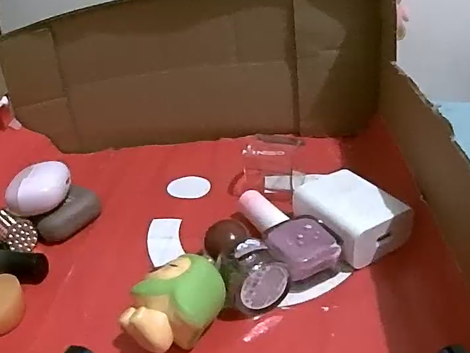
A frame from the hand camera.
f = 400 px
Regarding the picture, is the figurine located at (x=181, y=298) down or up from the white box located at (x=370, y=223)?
down

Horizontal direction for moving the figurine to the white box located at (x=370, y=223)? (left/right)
right

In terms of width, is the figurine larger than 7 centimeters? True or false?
false

